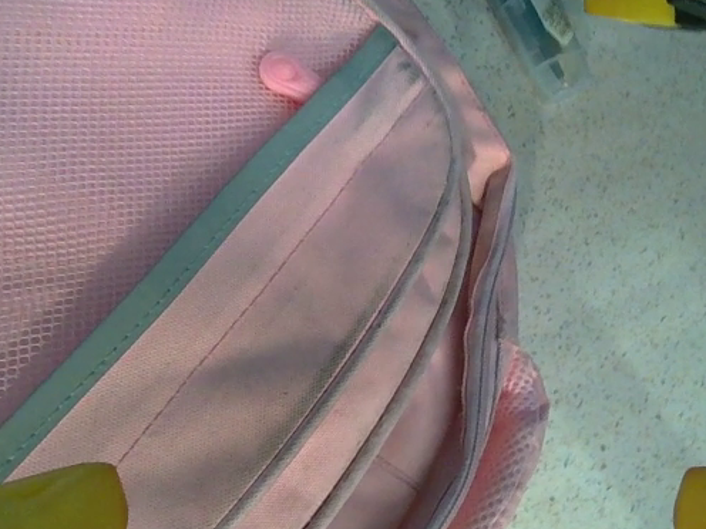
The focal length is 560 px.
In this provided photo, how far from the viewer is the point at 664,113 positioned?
398 millimetres

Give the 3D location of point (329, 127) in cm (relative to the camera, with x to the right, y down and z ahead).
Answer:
(-0.7, -4.2, 17.2)

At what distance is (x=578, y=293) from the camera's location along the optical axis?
320 millimetres

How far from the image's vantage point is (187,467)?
5.64 inches

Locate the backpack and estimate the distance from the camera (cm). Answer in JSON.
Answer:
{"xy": [431, 437], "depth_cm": 19.6}

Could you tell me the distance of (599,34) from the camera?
391mm

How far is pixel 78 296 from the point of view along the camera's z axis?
0.144 meters

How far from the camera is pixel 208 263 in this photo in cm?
15.1

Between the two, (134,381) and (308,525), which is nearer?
(134,381)

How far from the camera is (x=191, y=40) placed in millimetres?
164

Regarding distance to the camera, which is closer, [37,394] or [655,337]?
[37,394]

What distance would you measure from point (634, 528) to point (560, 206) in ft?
0.624

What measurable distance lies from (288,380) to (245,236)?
42 mm

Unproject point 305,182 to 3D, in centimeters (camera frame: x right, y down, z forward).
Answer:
(-1.4, -2.4, 16.6)

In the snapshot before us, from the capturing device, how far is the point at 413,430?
0.195m

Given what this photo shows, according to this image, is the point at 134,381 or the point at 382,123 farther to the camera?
the point at 382,123

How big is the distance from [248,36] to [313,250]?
0.069m

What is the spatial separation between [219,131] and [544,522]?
244mm
